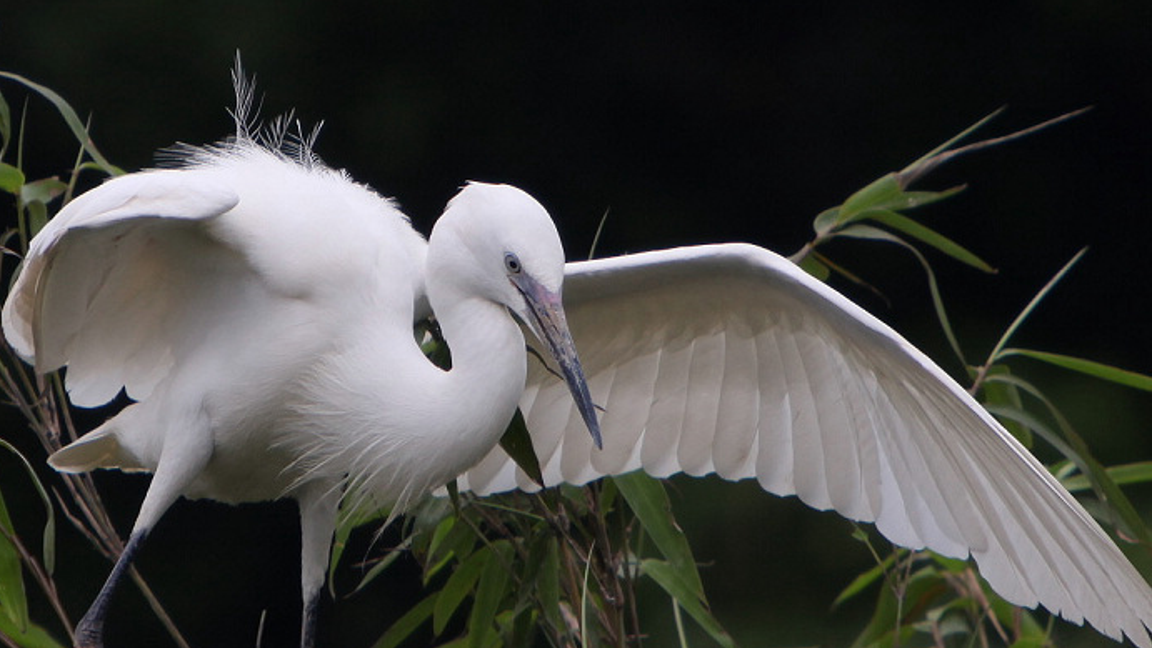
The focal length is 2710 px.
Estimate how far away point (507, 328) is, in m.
1.434
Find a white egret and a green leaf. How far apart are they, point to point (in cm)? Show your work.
White egret: at (370, 415), depth ≈ 148.2 cm
Green leaf: at (1116, 377), depth ≈ 159.3 cm
Offset across the image ≈ 42.9 cm
Depth offset = 159.3 - 148.2 = 11.1 cm
Total distance = √(offset across the image² + depth offset²) = √(42.9² + 11.1²) = 44.3 cm
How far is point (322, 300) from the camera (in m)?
1.502
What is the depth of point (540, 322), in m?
1.410
